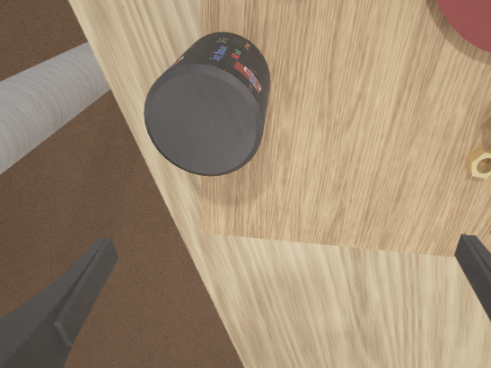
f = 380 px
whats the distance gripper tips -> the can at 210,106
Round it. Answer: 14 centimeters
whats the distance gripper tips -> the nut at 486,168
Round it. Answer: 32 centimeters
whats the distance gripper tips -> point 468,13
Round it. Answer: 27 centimeters
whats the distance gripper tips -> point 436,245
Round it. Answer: 36 centimeters
